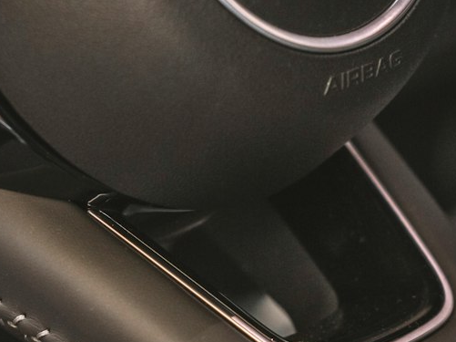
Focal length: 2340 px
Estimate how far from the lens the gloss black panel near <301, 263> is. ~56.0 cm
